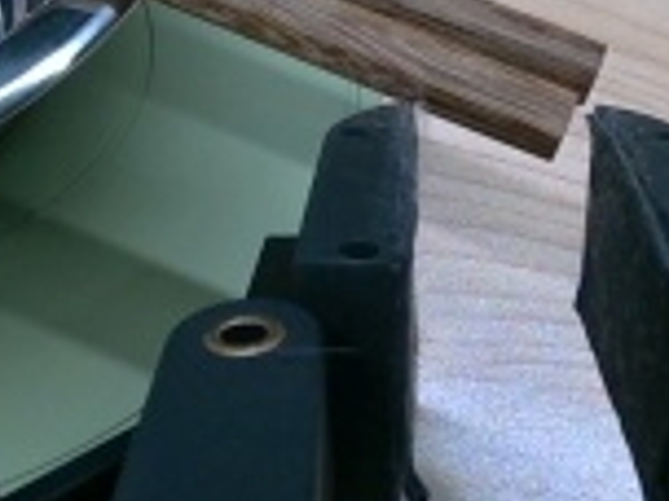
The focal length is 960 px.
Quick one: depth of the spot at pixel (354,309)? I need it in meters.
0.077 meters
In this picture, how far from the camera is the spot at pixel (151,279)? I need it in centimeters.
14.3 centimeters
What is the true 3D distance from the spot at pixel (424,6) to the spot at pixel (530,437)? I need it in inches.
2.8 inches
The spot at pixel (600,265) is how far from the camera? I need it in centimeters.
10.1 centimeters
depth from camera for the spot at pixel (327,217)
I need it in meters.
0.084 meters
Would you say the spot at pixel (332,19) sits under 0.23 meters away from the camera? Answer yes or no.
Yes
